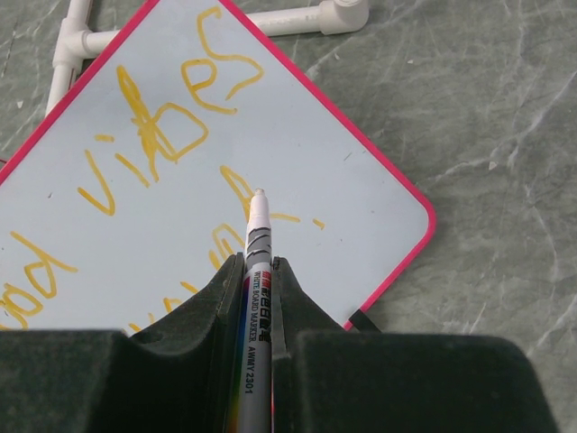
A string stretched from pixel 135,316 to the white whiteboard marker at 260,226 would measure 0.195 m.
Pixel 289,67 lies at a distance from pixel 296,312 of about 0.236 m.
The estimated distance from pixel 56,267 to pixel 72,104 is 0.118 m.
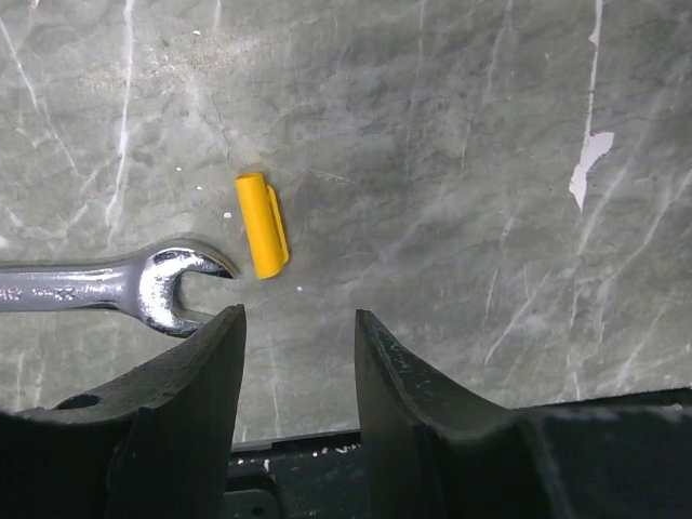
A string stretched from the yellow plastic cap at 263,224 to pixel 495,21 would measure 0.115 m.
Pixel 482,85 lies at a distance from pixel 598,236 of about 0.086 m.
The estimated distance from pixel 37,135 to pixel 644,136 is 0.241 m.
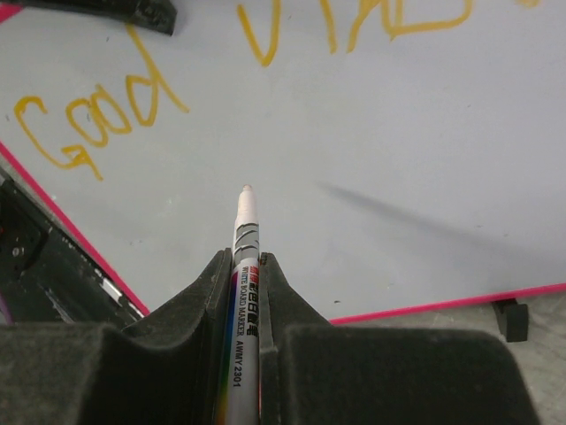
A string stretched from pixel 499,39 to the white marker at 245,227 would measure 0.145 m.
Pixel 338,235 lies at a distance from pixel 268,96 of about 0.106 m.
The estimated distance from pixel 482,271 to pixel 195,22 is 0.239 m.
